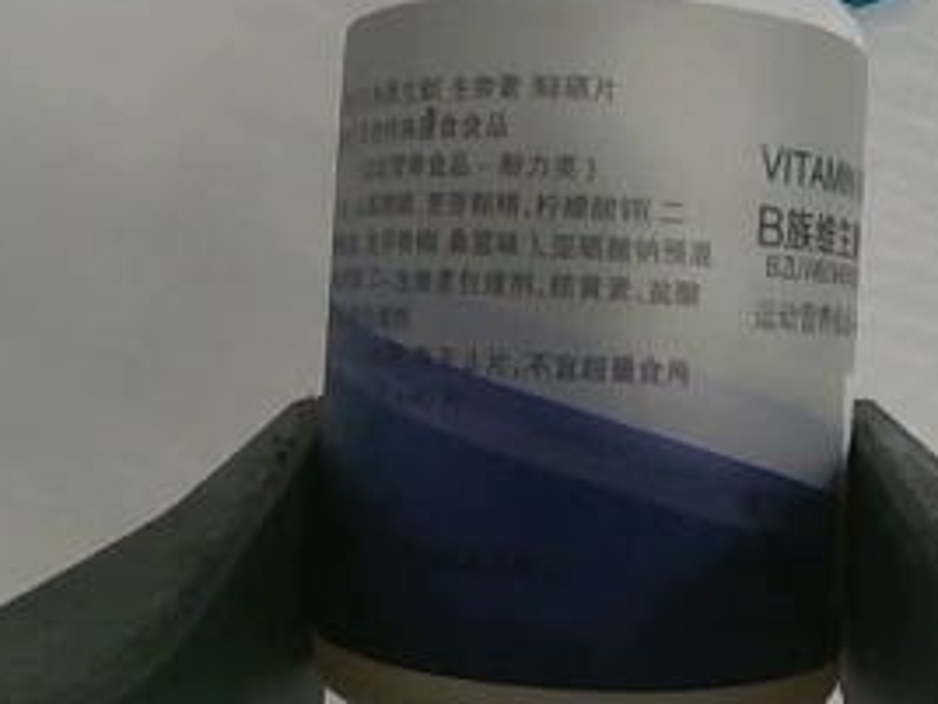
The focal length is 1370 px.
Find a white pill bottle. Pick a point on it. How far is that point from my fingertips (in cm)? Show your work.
Where the fingertips would meet: at (593, 429), depth ≈ 14.9 cm
White pill bottle: at (603, 99), depth ≈ 11.0 cm
Forward = object depth - fingertip depth = 11.0 - 14.9 = -3.9 cm
Right of the fingertips ≈ 0.1 cm
Down from the fingertips ≈ -3.1 cm
Straight-line distance = √(forward² + right² + down²) = √((-3.9)² + 0.1² + (-3.1)²) = 5.0 cm
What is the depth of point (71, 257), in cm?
21.8
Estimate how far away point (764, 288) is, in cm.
11.4
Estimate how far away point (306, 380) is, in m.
0.218
